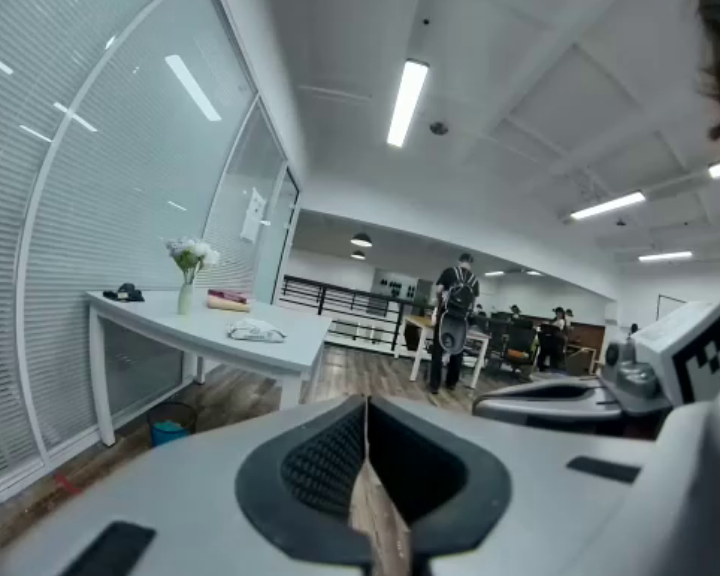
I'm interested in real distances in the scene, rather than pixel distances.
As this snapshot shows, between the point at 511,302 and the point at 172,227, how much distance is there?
6132 millimetres

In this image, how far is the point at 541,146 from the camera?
2590 millimetres

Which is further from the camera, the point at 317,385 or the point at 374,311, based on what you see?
the point at 374,311

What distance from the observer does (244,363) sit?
63.0cm

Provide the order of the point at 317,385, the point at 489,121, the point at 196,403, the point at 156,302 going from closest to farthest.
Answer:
the point at 156,302
the point at 196,403
the point at 317,385
the point at 489,121

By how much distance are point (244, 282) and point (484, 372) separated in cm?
403.7

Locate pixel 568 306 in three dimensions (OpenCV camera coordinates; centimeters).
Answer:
(589.3, 54.7, 501.0)

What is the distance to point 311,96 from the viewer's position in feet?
7.845

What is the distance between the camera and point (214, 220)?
1481 mm

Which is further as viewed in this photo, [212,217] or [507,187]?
[507,187]

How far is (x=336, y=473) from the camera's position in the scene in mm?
73

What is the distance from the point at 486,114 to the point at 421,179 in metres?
1.521

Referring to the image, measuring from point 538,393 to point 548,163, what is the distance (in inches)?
182.41

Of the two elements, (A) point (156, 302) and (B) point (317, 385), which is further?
(B) point (317, 385)

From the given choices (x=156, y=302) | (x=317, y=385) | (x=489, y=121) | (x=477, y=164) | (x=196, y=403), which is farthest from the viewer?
(x=477, y=164)

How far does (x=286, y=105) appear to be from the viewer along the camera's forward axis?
194.9 centimetres

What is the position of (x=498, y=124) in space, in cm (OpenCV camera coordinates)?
(197.6, -235.5, 249.8)

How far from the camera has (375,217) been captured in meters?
3.702

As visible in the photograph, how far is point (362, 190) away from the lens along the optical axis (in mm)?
3660

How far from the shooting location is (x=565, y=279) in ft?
13.066

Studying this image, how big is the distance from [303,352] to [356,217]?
3275 mm

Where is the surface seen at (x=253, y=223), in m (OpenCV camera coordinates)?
(-1.099, -0.667, 2.152)

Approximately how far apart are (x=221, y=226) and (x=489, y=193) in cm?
437.1
